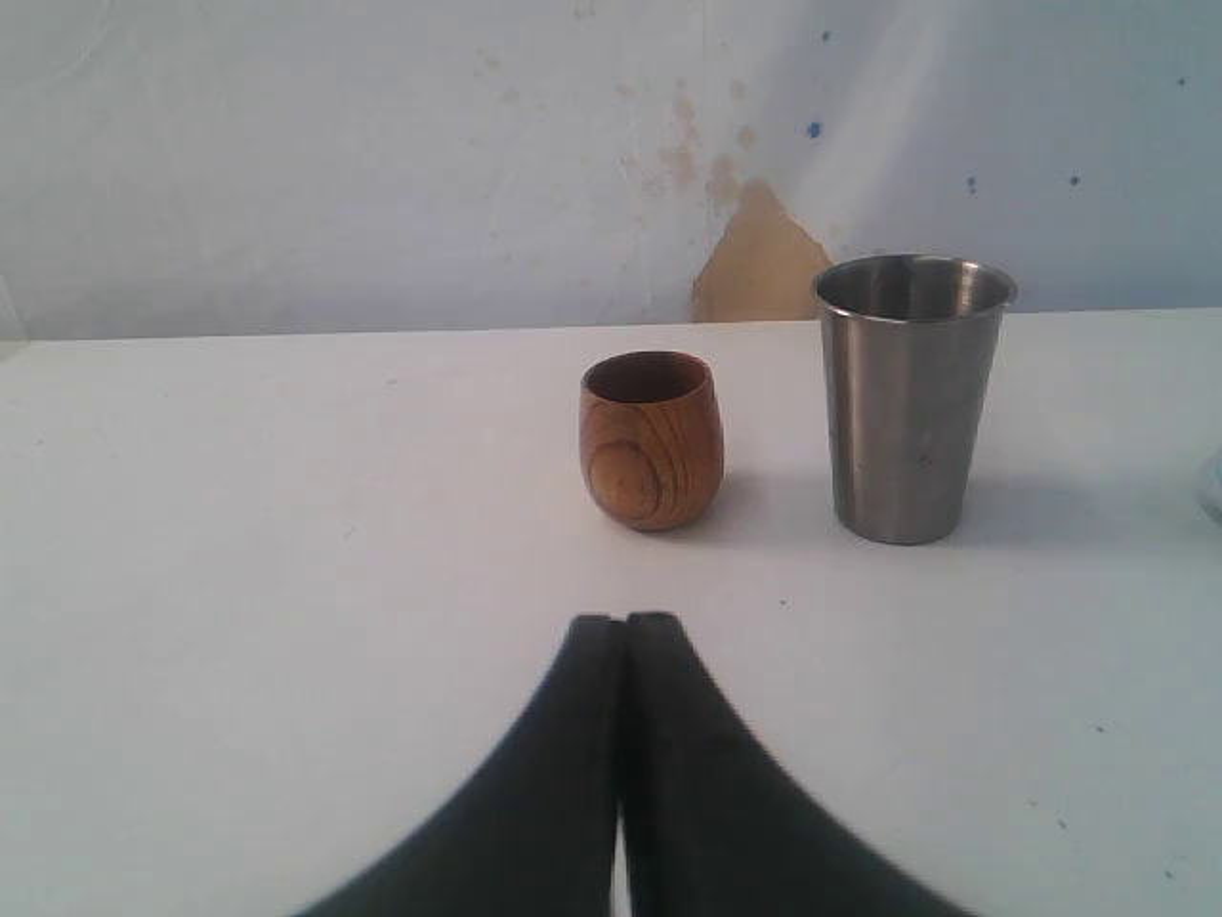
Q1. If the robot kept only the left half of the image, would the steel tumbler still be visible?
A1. no

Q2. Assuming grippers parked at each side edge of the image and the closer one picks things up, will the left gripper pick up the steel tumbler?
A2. no

